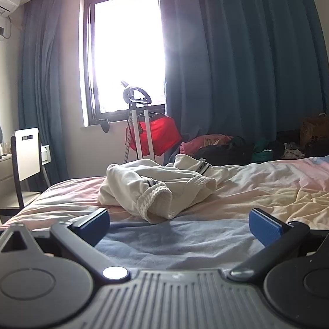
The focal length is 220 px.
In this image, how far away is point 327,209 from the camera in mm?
416

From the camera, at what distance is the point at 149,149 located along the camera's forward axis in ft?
5.140

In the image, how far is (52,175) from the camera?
1.953 metres

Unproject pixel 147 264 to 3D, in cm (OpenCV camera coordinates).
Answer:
(-3.3, 17.8, 35.8)

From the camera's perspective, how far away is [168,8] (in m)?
1.567

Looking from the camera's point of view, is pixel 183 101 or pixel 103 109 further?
pixel 103 109

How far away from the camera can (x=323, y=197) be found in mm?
482

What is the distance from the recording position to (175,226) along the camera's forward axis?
1.541ft

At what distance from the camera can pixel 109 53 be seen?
1.902 m

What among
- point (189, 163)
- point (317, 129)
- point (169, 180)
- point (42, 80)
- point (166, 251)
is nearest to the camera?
point (166, 251)

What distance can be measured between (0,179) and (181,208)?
4.555ft

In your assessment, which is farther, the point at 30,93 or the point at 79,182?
the point at 30,93

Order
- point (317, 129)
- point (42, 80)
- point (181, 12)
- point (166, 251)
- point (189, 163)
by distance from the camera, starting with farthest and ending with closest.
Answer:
1. point (42, 80)
2. point (181, 12)
3. point (317, 129)
4. point (189, 163)
5. point (166, 251)

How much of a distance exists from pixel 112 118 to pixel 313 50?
2.010 metres

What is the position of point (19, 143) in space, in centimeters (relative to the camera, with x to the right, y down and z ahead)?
(-103.8, -13.7, 130.0)

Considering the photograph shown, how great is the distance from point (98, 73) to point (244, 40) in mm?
1409

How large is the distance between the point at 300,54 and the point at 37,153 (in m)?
2.410

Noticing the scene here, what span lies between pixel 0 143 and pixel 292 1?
2.972 meters

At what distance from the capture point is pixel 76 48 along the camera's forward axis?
1.817m

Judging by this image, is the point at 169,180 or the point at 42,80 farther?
the point at 42,80

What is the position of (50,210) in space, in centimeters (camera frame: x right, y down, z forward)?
(-35.9, 14.6, 60.8)

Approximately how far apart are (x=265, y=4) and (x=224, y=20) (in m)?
0.474

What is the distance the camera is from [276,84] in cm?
160.9
